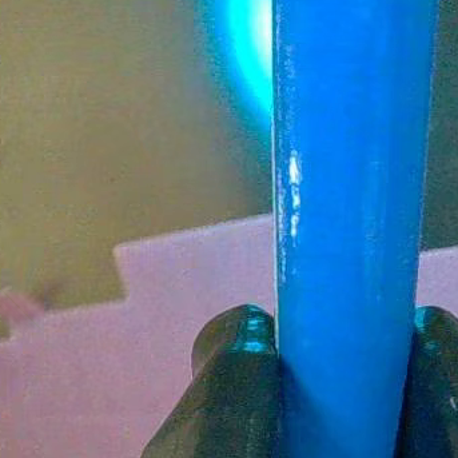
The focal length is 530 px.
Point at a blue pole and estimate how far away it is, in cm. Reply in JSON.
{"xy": [351, 50], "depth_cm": 6.8}
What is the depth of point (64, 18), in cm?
33.5
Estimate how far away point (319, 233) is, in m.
0.073
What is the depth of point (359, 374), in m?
0.075
